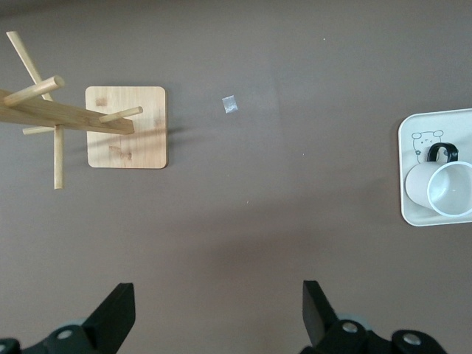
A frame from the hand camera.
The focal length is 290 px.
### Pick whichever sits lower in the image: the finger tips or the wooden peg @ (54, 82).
the finger tips

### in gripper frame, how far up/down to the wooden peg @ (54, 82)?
up: 13.6 cm

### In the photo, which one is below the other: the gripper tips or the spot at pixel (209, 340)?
the spot at pixel (209, 340)

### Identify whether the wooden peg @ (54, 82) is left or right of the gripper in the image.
left

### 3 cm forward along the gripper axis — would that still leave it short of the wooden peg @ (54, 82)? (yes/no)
yes

